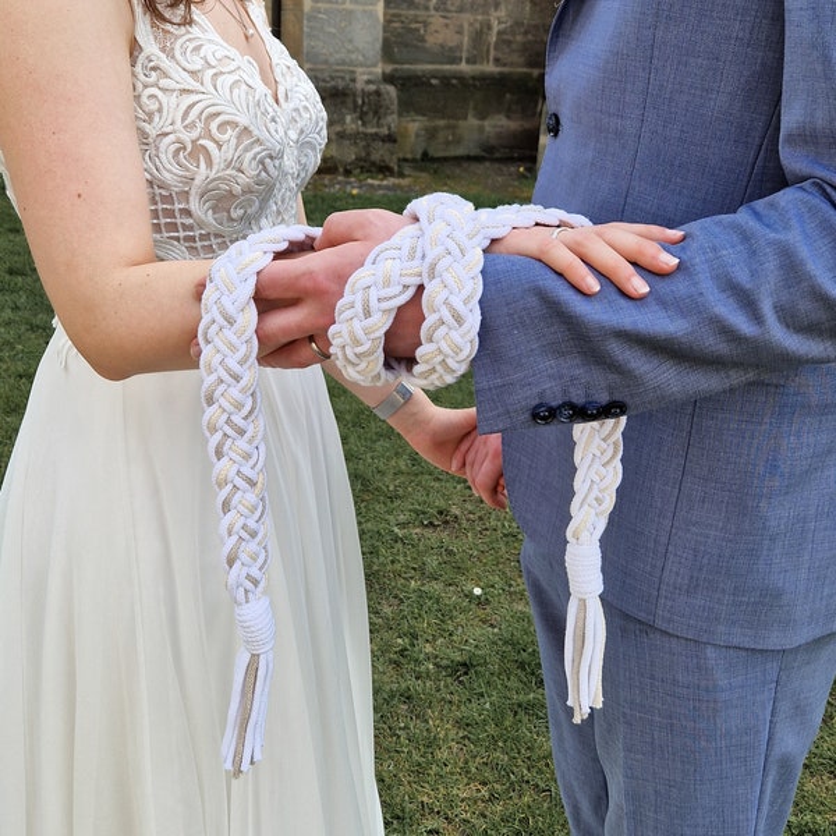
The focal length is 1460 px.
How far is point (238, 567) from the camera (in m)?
1.258
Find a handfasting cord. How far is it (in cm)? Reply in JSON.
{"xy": [365, 361], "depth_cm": 114.8}
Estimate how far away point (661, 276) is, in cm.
114.1
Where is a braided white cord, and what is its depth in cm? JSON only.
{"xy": [240, 473], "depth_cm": 124.3}
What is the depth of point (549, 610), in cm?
155.3
